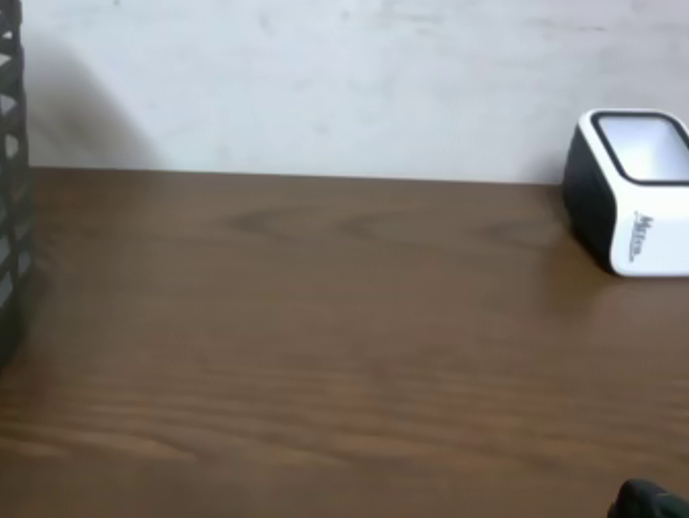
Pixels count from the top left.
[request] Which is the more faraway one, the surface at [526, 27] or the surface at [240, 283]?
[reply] the surface at [526, 27]
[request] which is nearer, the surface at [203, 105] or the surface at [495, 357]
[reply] the surface at [495, 357]
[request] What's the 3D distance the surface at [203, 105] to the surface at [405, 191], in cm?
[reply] approximately 19.7 centimetres
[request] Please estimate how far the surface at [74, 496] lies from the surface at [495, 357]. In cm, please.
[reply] approximately 24.9 centimetres
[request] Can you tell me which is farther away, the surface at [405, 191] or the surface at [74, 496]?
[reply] the surface at [405, 191]
